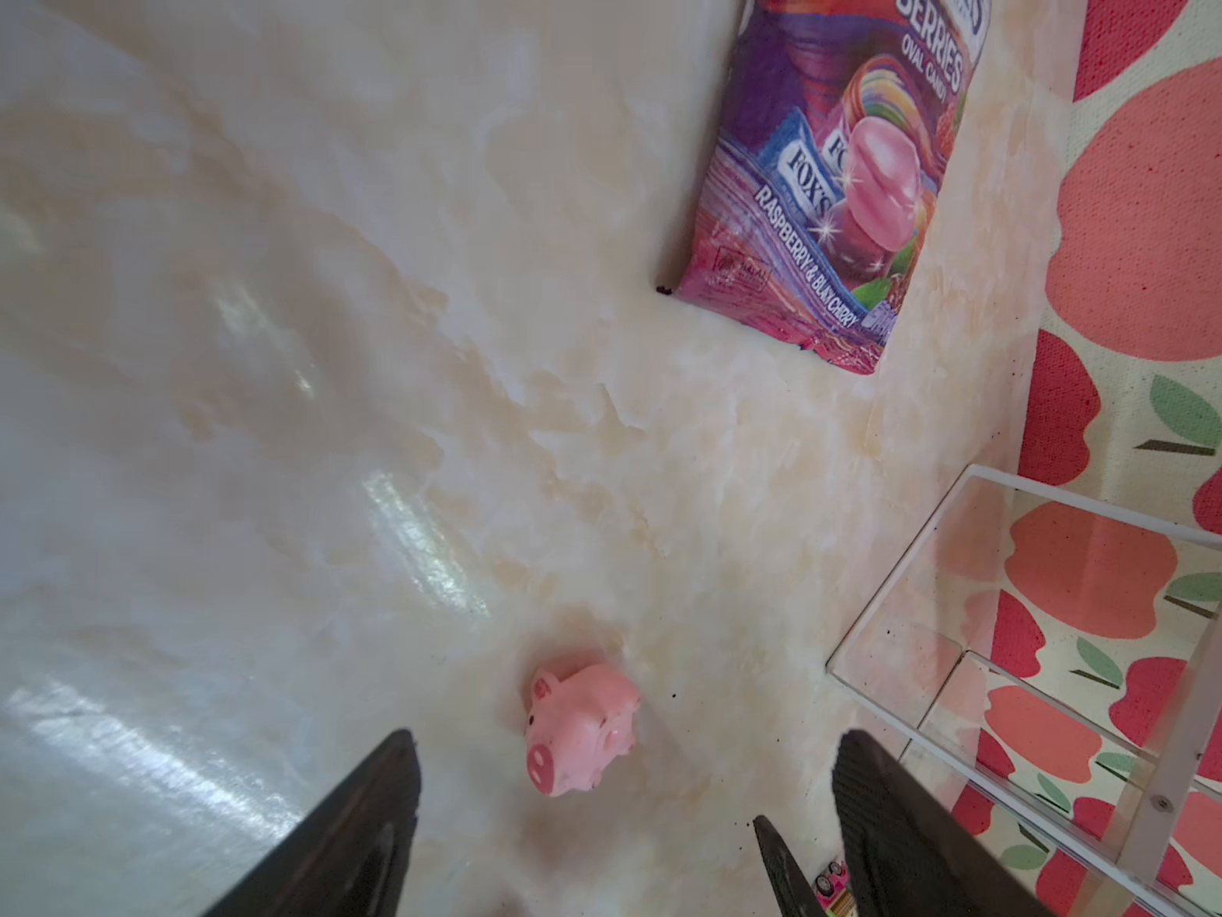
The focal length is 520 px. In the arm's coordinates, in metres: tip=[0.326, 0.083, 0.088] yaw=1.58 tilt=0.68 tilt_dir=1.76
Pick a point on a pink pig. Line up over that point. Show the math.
Pink pig: pixel (576, 733)
Where the gripper would land: (454, 564)
Gap right in the picture ≈ 0.024 m
Gap up in the picture ≈ -0.054 m
Picture right, in the arm's axes = (cos(yaw), sin(yaw)) = (cos(1.58), sin(1.58)) = (-0.009, 1.000)
Picture up, in the arm's axes = (-sin(yaw), cos(yaw)) = (-1.000, -0.009)
Move = gap right × picture right + gap up × picture up = 0.024 × (-0.009, 1.000) + (-0.054) × (-1.000, -0.009) = (0.054, 0.024) m
Target = tip + move = (0.326, 0.083) + (0.054, 0.024) = (0.380, 0.107) m
Length of the move = √(0.054² + 0.024²) = 0.059 m
Lined up to begin with (within 0.02 m)? 0.059 ≥ 0.02, so no
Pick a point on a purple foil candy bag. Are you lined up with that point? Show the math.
Purple foil candy bag: pixel (846, 92)
Where the gripper would land: (454, 564)
Gap right in the picture ≈ 0.120 m
Gap up in the picture ≈ 0.121 m
Picture right, in the arm's axes = (cos(yaw), sin(yaw)) = (cos(1.58), sin(1.58)) = (-0.009, 1.000)
Picture up, in the arm's axes = (-sin(yaw), cos(yaw)) = (-1.000, -0.009)
Move = gap right × picture right + gap up × picture up = 0.120 × (-0.009, 1.000) + 0.121 × (-1.000, -0.009) = (-0.122, 0.119) m
Target = tip + move = (0.326, 0.083) + (-0.122, 0.119) = (0.204, 0.202) m
Length of the move = √((-0.122)² + 0.119²) = 0.170 m
Lined up (within 0.02 m)? 0.170 ≥ 0.02, so no
